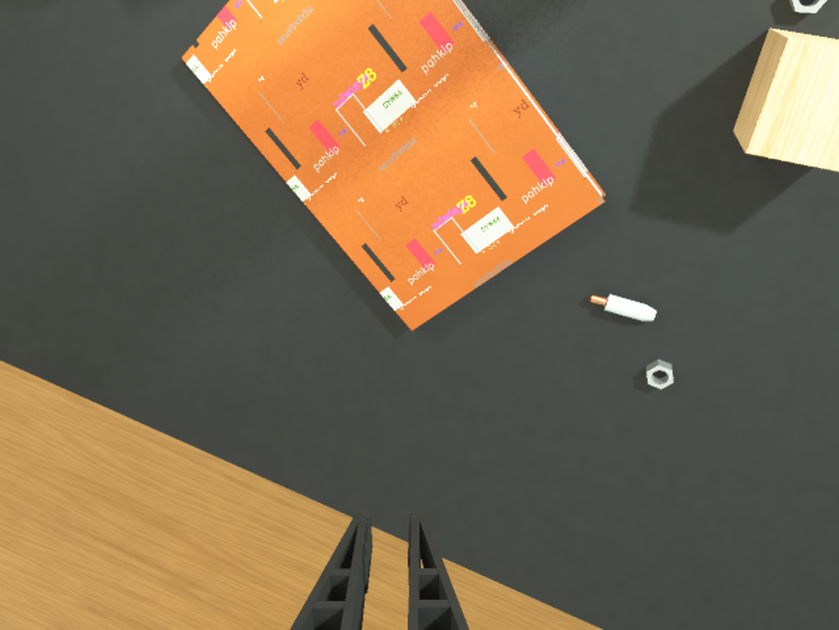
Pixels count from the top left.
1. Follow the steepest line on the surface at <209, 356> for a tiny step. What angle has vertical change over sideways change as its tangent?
0 degrees
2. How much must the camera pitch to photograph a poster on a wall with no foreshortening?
59 degrees
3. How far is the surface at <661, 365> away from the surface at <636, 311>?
44 millimeters
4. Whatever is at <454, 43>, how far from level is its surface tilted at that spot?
0 degrees
